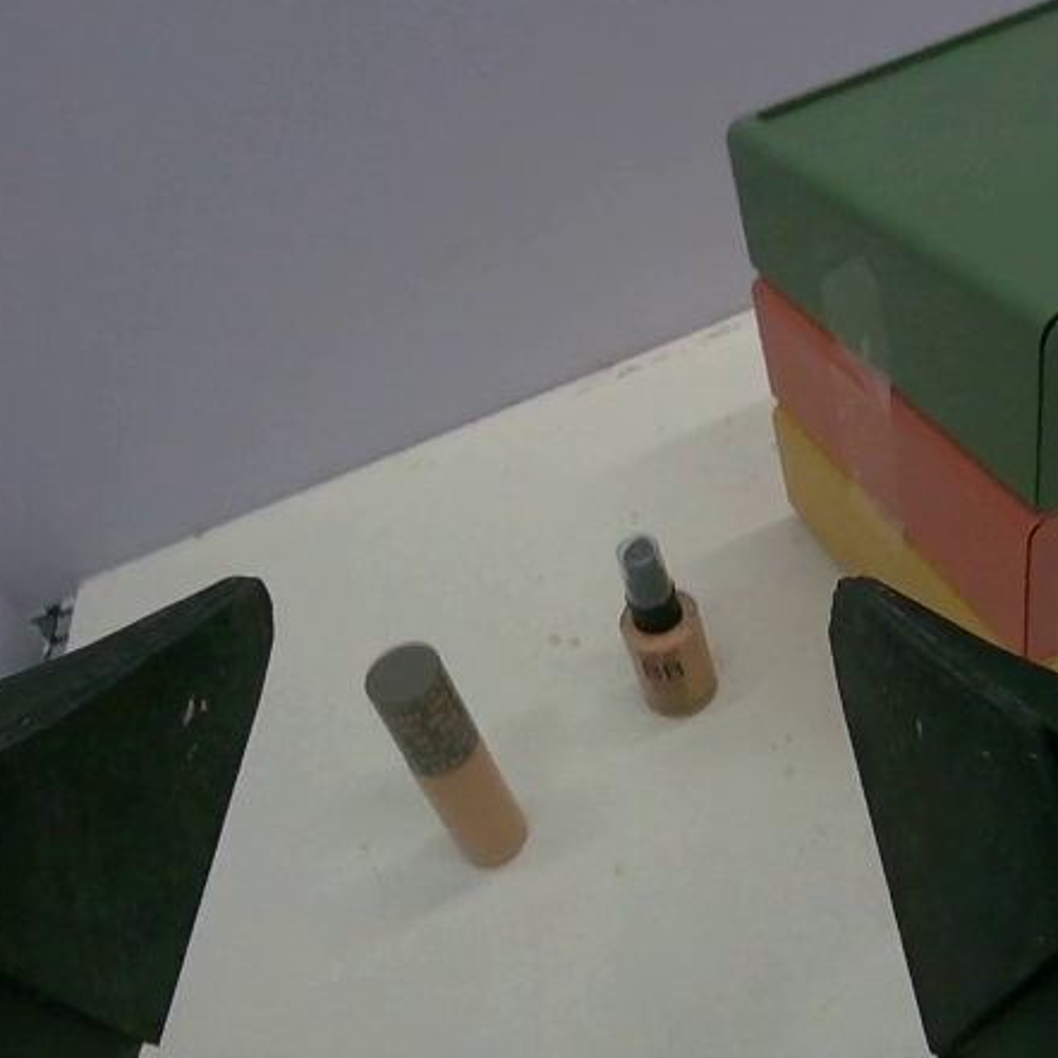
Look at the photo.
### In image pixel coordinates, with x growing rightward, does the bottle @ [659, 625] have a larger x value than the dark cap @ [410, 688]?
yes

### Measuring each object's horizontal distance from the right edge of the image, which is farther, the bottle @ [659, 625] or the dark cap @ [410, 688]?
the dark cap

